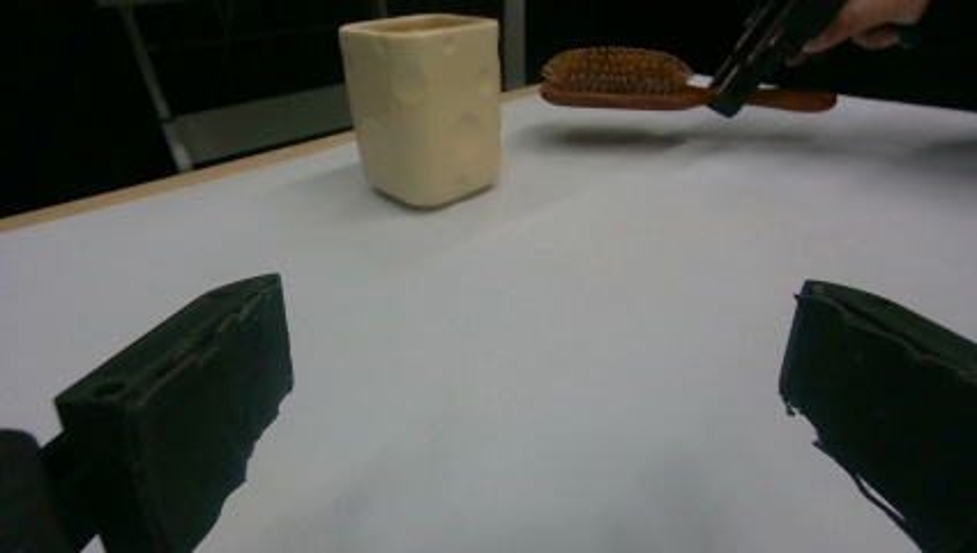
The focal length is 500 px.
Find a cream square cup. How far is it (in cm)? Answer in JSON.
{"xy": [418, 58], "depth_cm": 28.2}
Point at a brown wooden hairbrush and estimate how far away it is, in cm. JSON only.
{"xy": [616, 77], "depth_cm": 41.5}
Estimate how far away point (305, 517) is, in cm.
15.6
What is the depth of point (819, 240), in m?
0.29
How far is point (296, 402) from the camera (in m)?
0.20
